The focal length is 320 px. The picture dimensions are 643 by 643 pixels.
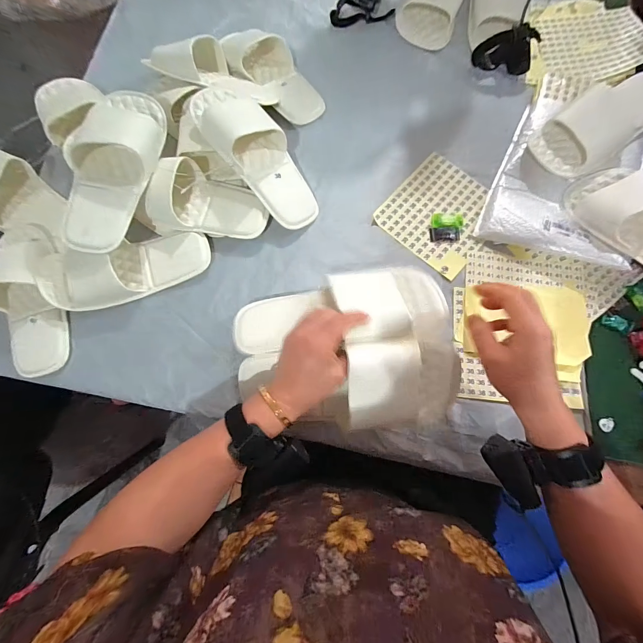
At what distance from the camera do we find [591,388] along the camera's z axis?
0.435 meters

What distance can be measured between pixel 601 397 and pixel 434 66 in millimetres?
592

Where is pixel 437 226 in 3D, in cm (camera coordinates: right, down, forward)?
(18.0, -14.7, 49.6)

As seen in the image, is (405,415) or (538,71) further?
(538,71)

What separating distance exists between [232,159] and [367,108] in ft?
0.856

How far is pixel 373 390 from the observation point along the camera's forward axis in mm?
355

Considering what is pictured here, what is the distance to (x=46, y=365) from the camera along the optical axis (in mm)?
457

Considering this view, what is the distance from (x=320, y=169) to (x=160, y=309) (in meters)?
0.336

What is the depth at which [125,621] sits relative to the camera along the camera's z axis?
0.223m

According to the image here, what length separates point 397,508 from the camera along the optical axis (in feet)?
1.052

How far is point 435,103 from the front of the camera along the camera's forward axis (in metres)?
0.543

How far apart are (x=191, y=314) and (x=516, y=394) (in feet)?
1.374

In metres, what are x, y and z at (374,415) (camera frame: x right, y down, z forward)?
(0.061, 0.108, 0.364)

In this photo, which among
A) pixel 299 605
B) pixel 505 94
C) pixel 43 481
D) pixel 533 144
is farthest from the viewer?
pixel 43 481

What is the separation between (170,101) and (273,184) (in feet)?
0.678

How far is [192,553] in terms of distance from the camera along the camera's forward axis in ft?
0.951

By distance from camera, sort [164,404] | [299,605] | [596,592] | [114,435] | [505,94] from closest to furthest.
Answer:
1. [299,605]
2. [596,592]
3. [164,404]
4. [505,94]
5. [114,435]

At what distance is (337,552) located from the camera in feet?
0.857

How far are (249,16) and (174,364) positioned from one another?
65.7 cm

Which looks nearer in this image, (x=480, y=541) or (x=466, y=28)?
(x=480, y=541)

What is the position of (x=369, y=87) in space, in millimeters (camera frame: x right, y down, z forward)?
(83, -403, 550)

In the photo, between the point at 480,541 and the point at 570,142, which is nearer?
the point at 480,541

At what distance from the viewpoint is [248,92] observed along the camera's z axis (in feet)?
1.773
